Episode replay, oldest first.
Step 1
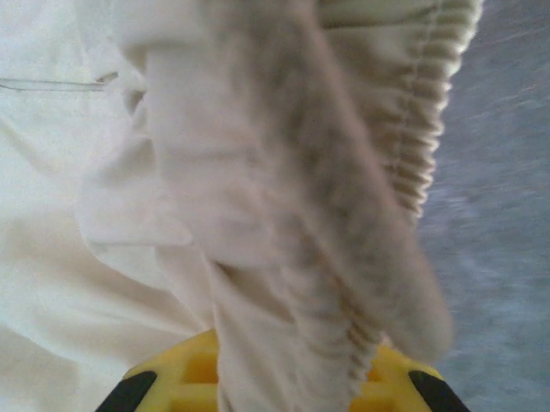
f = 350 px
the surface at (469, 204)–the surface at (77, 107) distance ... 23.7 cm.
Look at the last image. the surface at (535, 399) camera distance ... 24.2 cm.
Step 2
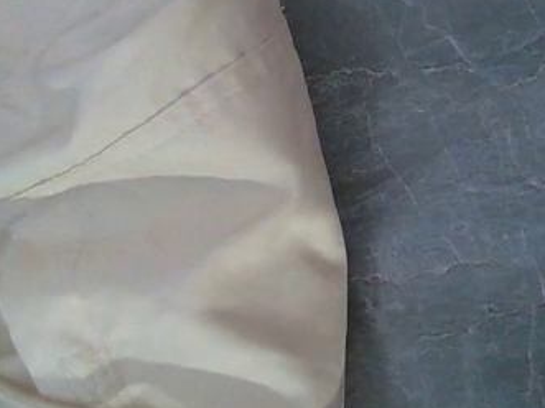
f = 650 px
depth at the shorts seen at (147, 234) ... 19.0 cm.
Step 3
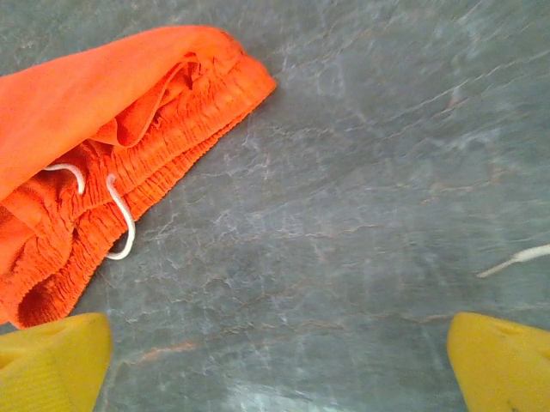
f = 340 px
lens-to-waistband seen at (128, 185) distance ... 26.5 cm.
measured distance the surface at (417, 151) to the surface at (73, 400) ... 19.1 cm.
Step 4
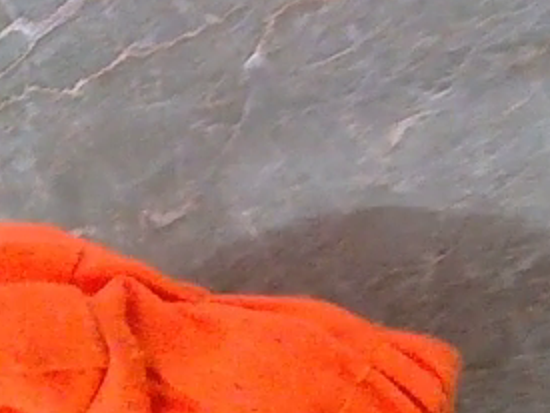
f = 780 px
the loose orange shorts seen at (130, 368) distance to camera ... 8.7 cm.
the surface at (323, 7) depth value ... 16.5 cm.
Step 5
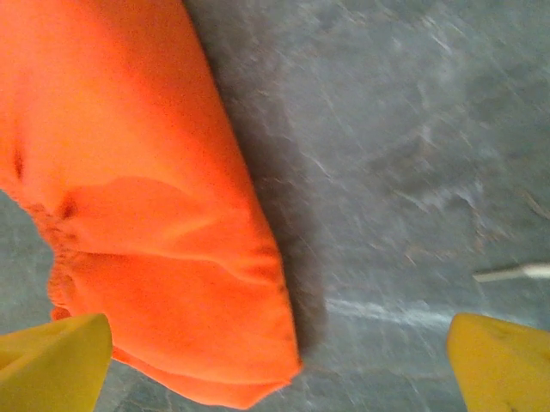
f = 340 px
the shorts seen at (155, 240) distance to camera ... 20.1 cm.
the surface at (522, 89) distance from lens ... 12.6 cm.
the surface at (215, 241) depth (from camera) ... 18.2 cm.
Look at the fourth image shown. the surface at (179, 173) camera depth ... 18.5 cm.
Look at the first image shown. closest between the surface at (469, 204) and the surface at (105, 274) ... The surface at (105, 274).
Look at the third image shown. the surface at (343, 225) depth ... 20.7 cm.
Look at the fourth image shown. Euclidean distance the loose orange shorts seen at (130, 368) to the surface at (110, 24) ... 12.8 cm.
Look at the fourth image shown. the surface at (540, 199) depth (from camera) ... 14.3 cm.
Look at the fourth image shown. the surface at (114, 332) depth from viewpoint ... 8.8 cm.
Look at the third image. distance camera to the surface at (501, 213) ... 17.4 cm.
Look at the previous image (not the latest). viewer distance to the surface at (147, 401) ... 8.7 cm.
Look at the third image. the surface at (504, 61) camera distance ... 18.4 cm.
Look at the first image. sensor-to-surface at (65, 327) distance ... 18.9 cm.
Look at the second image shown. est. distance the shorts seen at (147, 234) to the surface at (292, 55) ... 7.1 cm.
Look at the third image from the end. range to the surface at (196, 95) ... 24.6 cm.
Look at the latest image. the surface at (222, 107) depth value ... 18.4 cm.
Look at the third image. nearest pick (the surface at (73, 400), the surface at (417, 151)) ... The surface at (73, 400).
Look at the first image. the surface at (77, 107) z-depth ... 18.2 cm.
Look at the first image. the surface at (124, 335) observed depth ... 18.6 cm.
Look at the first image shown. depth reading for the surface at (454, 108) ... 20.8 cm.
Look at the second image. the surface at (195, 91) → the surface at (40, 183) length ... 5.8 cm.
